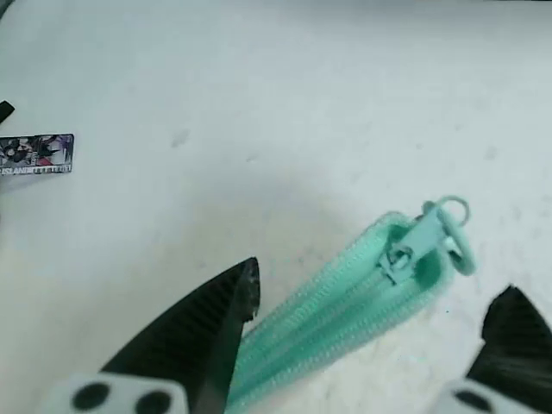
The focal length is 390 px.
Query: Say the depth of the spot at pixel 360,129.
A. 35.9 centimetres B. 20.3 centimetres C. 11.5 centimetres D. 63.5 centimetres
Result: A
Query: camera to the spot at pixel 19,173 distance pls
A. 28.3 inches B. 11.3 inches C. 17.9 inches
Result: C
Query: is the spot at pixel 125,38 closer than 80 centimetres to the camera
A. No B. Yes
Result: B
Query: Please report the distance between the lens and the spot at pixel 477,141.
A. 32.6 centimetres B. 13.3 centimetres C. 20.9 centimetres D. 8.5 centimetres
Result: A
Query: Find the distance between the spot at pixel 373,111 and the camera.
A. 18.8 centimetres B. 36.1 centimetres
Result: B
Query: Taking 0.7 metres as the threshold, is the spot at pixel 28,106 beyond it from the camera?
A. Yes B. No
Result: B
